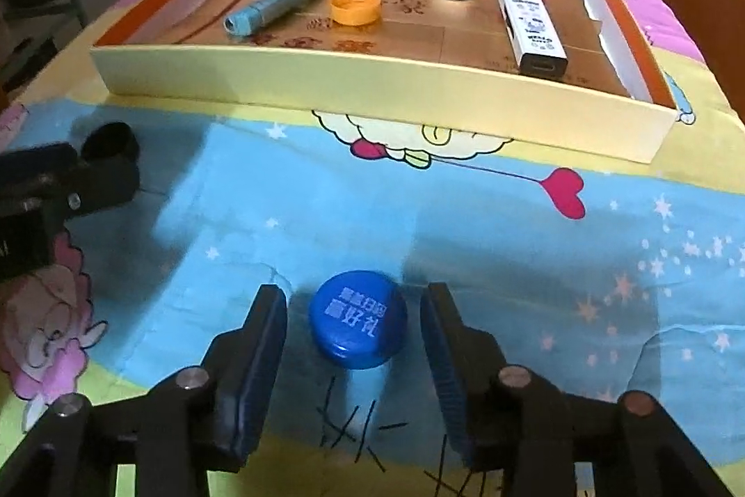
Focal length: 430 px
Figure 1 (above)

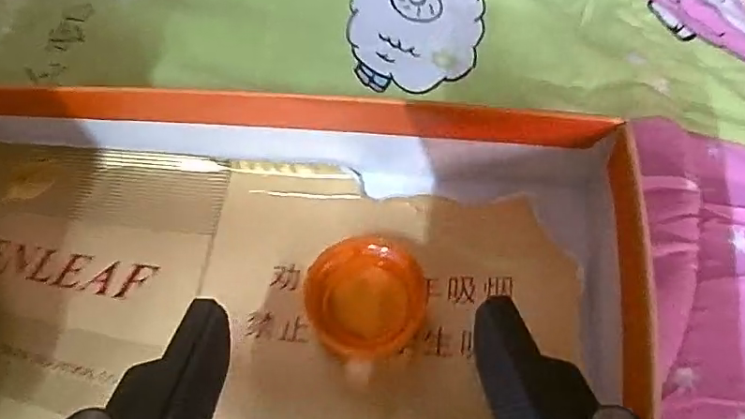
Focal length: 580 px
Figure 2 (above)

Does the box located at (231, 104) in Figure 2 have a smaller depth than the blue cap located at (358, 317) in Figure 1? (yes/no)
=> no
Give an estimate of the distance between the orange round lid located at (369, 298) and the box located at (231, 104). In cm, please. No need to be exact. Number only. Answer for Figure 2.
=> 6
